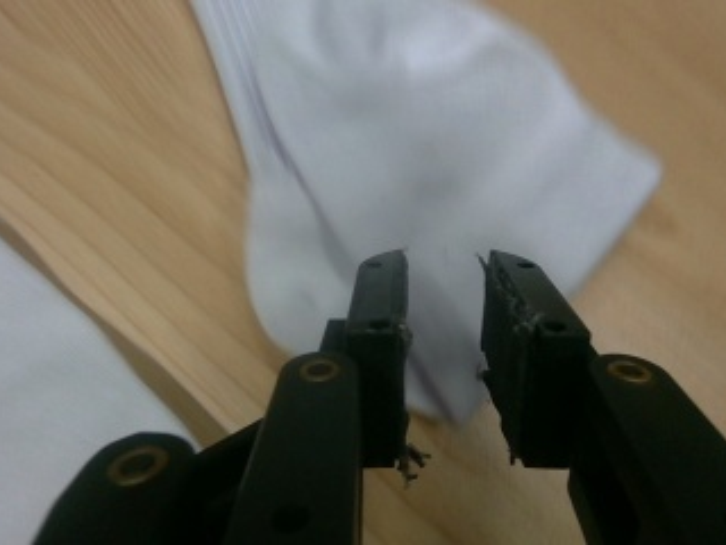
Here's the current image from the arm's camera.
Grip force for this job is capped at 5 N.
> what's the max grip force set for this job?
5 N
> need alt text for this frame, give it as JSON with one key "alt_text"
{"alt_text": "Black two-jaw gripper over a white sock on a light wood surface"}
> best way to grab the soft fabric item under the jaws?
pinch a fold, lift gently
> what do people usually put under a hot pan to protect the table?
a trivet
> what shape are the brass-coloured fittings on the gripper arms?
round rings
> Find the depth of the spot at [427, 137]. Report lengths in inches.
About 5.6 in.
